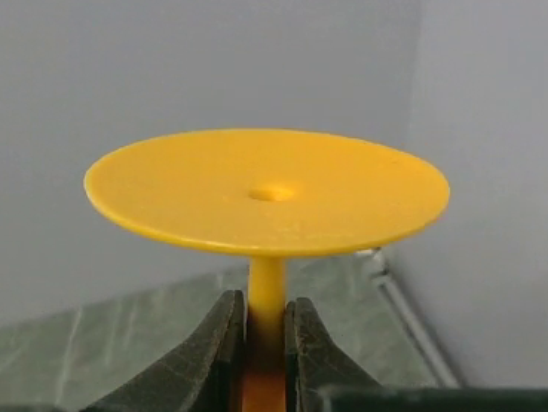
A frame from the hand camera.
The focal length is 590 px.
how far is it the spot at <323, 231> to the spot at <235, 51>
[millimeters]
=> 435 mm
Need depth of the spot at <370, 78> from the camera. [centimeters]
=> 56.8 cm
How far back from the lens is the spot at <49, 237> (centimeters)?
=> 59.1 cm
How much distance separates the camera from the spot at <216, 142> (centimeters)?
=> 15.1 cm
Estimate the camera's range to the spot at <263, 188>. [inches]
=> 5.0 in
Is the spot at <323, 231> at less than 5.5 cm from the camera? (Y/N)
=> N
